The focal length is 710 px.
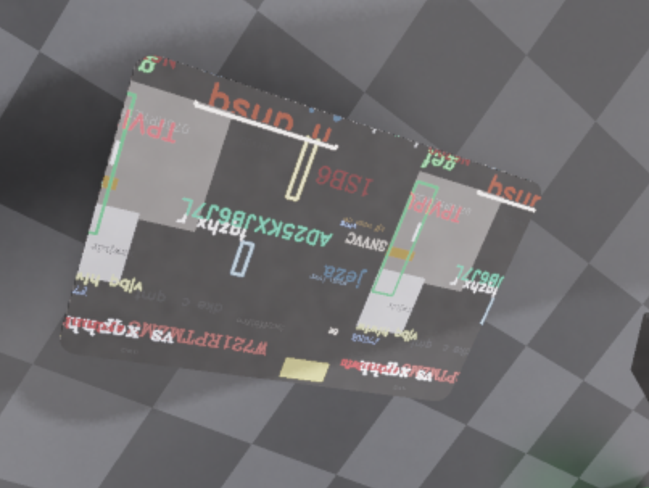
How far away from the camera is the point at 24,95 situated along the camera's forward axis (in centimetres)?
10.9

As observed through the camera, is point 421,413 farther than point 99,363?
Yes

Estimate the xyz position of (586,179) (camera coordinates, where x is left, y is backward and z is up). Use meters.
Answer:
(-0.057, -0.154, 0.014)

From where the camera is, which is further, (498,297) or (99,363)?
(498,297)

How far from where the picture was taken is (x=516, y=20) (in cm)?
13.3

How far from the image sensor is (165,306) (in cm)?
12.9

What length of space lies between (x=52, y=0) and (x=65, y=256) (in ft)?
0.13

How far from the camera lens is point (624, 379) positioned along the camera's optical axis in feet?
0.60

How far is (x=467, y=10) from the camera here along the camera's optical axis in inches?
5.08

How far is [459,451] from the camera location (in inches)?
6.79

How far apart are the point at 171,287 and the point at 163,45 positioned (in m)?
0.04

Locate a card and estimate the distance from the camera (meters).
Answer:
(287, 242), 0.133 meters

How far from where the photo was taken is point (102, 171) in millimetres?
117

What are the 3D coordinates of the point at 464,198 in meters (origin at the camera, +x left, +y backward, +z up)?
(-0.028, -0.143, 0.009)

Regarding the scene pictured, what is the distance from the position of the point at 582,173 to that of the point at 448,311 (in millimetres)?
41

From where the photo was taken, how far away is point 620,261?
16.7cm

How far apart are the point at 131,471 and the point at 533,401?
0.10 m
